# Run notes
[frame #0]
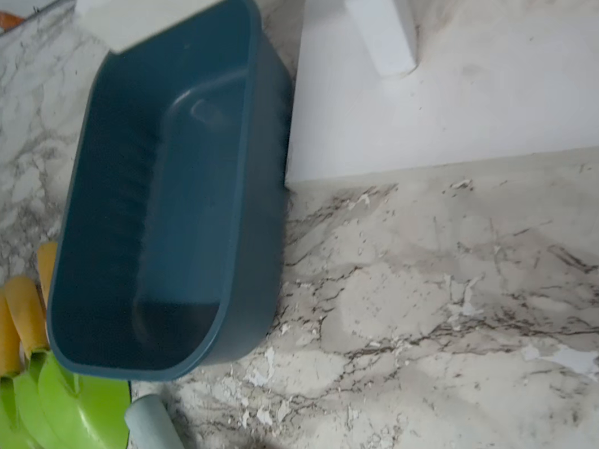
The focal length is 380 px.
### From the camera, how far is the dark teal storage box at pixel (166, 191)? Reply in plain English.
Maybe 13.7 inches.

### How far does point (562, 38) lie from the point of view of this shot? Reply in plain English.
7.9 inches from the camera.

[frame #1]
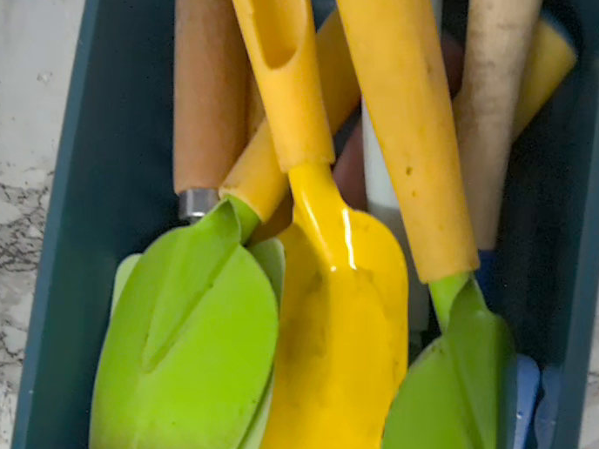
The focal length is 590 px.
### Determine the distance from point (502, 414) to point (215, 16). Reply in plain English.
Just about 5.9 inches.

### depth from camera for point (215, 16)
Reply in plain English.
Depth: 8.3 inches.

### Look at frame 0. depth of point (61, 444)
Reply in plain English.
It's about 11.8 inches away.

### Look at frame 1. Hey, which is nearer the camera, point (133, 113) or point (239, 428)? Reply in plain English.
Point (239, 428) is in front.

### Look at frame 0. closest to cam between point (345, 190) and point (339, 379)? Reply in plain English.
The closer one is point (339, 379).

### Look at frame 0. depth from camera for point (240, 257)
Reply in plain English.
The depth is 8.2 inches.

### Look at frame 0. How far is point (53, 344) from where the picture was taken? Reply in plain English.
Approximately 10.3 inches.

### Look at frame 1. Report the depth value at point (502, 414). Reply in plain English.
Somewhere near 5.8 inches.

